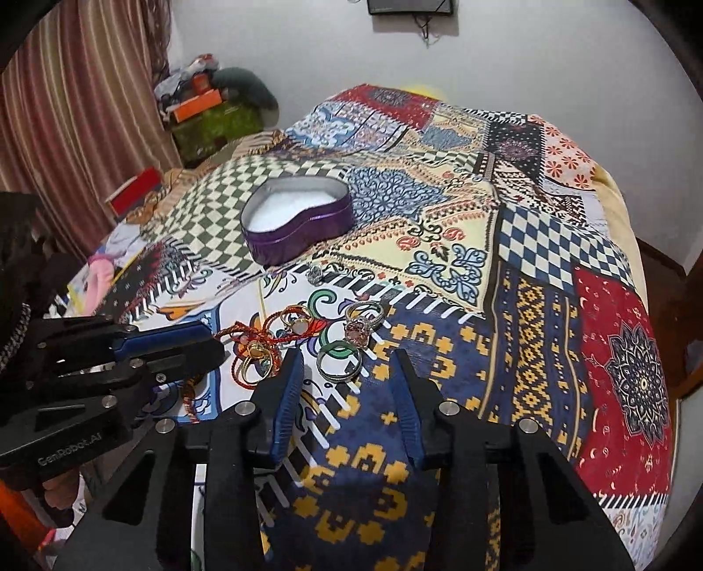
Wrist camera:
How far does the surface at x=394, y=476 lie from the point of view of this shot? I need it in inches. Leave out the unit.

3

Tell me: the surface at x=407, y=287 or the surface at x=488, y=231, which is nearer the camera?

surface at x=407, y=287

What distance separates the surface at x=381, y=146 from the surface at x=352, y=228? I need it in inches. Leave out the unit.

12

